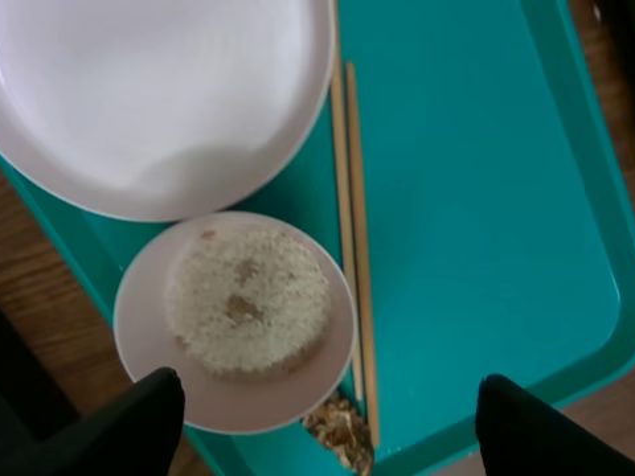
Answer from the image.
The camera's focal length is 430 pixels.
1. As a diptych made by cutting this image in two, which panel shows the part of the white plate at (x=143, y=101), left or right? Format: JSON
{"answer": "left"}
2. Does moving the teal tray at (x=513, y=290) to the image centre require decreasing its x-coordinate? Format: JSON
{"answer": "yes"}
